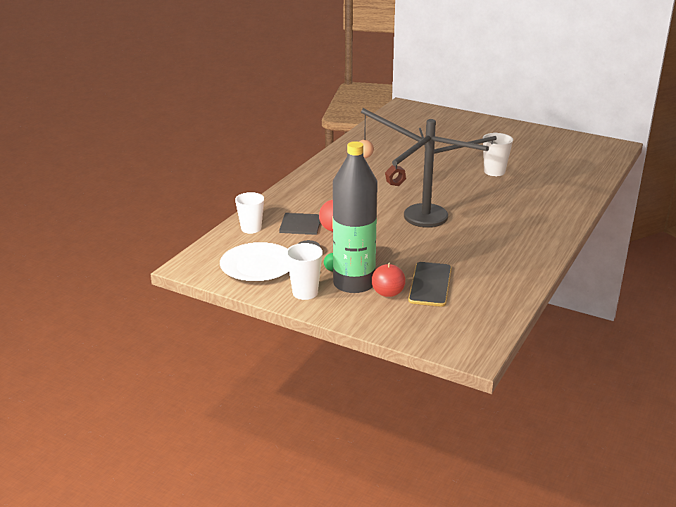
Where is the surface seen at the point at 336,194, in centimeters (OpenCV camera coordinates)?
(-0.3, -11.5, 174.0)

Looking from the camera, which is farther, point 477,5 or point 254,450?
point 477,5

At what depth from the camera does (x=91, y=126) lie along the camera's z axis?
4.186 m

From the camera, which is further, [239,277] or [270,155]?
[270,155]

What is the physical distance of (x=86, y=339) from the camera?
2.713 meters

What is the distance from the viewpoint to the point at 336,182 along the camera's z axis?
5.691 feet

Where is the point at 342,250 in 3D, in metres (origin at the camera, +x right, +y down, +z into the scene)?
(0.009, -0.006, 1.788)

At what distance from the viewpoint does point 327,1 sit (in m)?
6.125

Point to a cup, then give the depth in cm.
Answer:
[497,154], 210.0 cm

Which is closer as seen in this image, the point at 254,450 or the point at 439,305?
the point at 439,305

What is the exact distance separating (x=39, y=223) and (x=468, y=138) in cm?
172.1

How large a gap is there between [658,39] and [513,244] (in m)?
0.790

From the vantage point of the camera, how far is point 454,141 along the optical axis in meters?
1.952

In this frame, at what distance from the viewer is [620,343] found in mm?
2696

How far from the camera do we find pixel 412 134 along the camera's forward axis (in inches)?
79.32

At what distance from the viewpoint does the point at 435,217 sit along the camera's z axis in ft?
6.840

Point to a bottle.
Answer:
(354, 222)

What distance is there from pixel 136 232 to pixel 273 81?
170.1 cm

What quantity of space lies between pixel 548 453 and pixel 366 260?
84.4 centimetres
